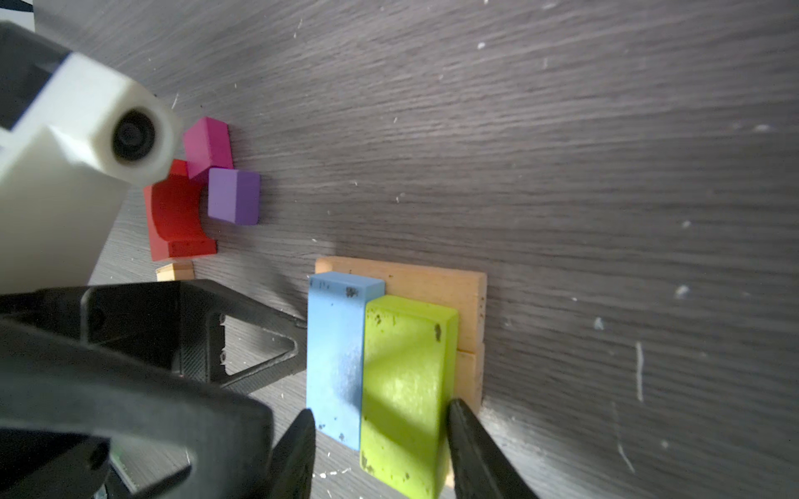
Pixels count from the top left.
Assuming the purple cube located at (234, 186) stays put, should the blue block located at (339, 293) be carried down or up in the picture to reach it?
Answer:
Up
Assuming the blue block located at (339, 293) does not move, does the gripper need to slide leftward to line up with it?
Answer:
Yes
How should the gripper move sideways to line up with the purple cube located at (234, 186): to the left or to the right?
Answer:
Left
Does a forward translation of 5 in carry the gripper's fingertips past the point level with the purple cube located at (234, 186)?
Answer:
Yes
